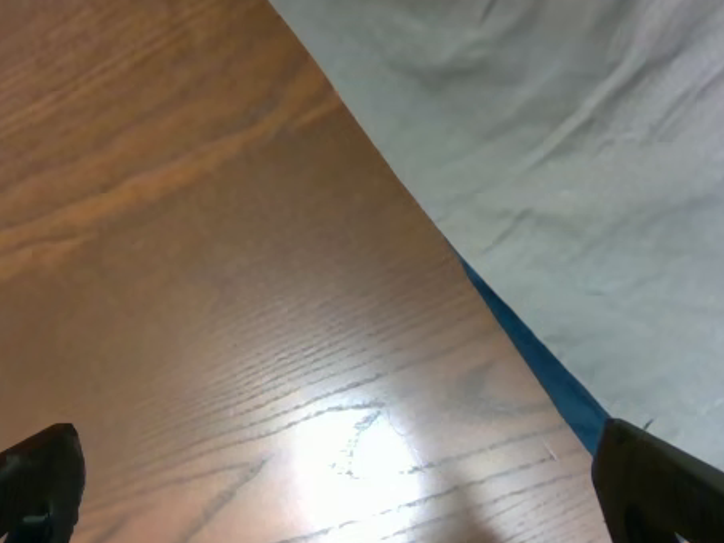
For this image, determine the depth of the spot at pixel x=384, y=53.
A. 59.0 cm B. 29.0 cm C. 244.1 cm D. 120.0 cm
B
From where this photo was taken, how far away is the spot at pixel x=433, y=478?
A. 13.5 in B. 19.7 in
A
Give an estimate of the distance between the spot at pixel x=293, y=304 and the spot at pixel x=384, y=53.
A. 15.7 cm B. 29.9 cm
A
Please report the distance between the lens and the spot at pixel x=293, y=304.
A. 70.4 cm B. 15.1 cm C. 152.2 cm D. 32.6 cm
D
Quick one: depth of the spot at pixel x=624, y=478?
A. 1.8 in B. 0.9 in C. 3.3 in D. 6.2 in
C
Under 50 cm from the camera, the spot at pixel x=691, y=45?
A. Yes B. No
A
